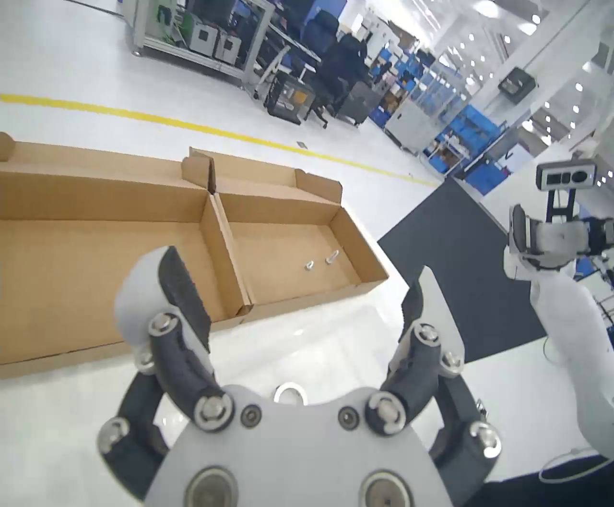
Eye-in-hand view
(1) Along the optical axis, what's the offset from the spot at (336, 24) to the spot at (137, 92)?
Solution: Around -1.11 m
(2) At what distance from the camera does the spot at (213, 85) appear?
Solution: Around 2.36 m
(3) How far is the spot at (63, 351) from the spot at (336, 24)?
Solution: Around 4.11 m
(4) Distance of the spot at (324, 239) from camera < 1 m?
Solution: Yes
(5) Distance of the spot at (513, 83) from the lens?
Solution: Around 4.26 m
